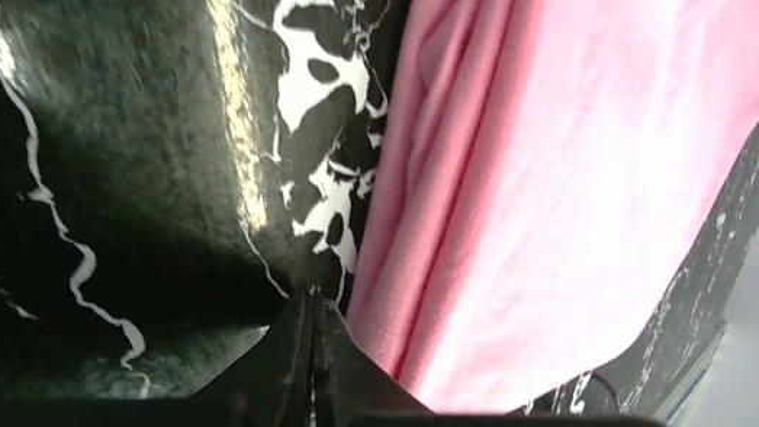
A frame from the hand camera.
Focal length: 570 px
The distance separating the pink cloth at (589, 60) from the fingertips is 0.102 meters.
